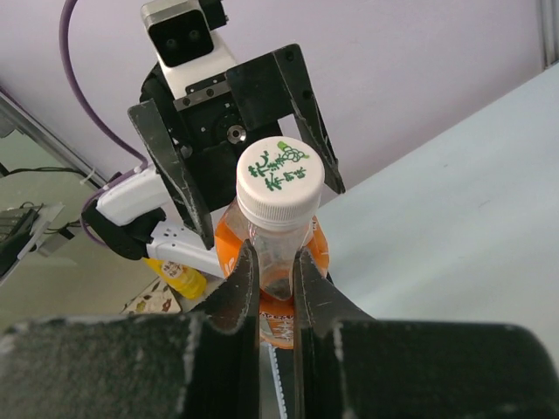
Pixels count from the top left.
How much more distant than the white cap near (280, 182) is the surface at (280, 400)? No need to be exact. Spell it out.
Forty-six centimetres

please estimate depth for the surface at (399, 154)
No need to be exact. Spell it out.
Eighty-nine centimetres

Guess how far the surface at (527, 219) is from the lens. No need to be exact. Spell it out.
Fifty-five centimetres

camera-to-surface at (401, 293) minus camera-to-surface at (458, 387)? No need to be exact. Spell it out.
Fifty-five centimetres

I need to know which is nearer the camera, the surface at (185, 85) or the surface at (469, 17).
The surface at (185, 85)

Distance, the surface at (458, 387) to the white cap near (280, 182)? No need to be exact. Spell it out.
Eight centimetres

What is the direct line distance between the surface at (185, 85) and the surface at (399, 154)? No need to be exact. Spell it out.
Seventy-three centimetres

